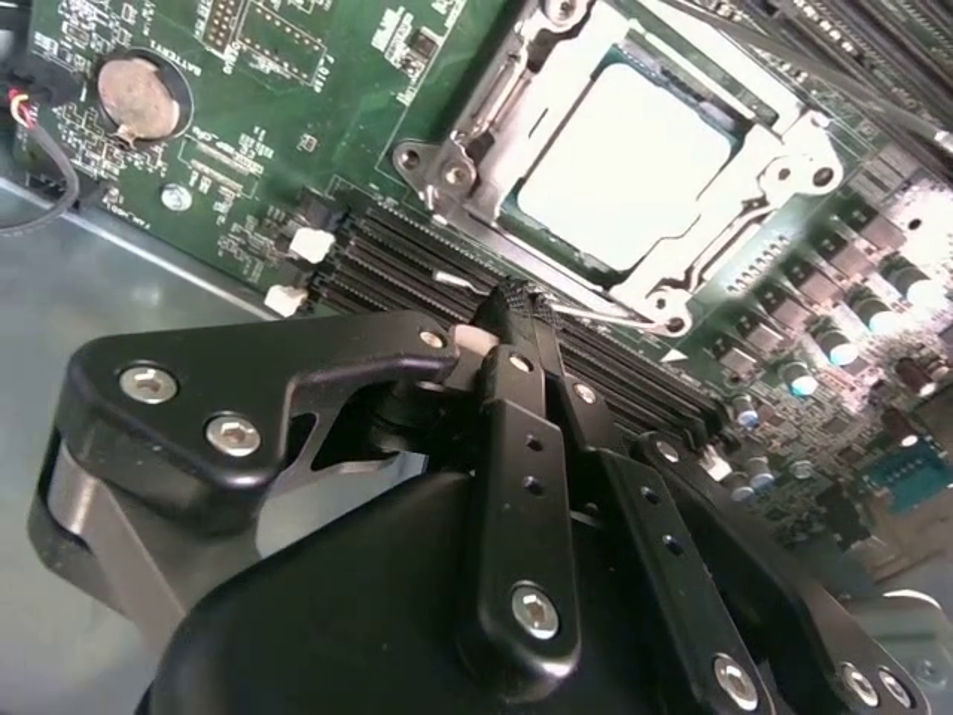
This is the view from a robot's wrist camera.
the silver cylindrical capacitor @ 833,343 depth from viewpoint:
17.7 cm
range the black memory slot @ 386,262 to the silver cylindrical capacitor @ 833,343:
13.6 cm
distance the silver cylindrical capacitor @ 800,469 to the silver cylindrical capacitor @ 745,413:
4.4 cm
